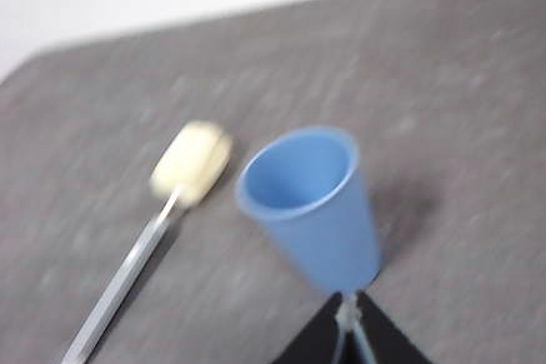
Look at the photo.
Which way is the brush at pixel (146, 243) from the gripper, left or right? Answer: For the brush at pixel (146, 243), it's left.
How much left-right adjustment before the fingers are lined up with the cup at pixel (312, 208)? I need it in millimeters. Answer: Maybe 21 millimeters left.
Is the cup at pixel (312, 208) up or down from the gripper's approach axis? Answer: You'd move down.
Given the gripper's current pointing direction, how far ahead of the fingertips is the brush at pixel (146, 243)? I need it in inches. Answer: Roughly 13.1 inches.
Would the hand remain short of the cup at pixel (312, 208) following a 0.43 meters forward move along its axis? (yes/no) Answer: No.
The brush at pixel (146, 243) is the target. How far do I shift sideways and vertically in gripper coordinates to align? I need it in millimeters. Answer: It's 177 millimeters left and 145 millimeters down.
